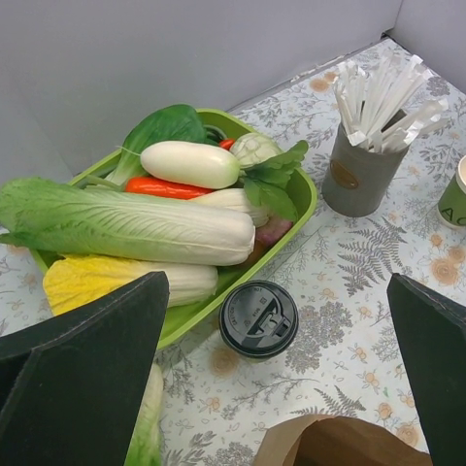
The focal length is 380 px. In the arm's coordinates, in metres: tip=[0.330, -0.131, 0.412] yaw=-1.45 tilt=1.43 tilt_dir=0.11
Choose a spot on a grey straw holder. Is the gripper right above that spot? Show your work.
Grey straw holder: at (359, 174)
Spot straight below the gripper: (253, 411)
Error right in the picture ≈ 0.135 m
Error up in the picture ≈ 0.299 m
Picture right, in the arm's axes = (cos(yaw), sin(yaw)) = (cos(-1.45), sin(-1.45)) = (0.121, -0.993)
Picture up, in the arm's axes = (-sin(yaw), cos(yaw)) = (0.993, 0.121)
Move = error right * picture right + error up * picture up = 0.135 * (0.121, -0.993) + 0.299 * (0.993, 0.121) = (0.313, -0.098) m
New position = tip + move = (0.330, -0.131) + (0.313, -0.098) = (0.643, -0.229) m
Length of the move = sqrt(0.313^2 + (-0.098)^2) = 0.328 m
Lined up (within 0.02 m)? 0.328 >= 0.02, so no
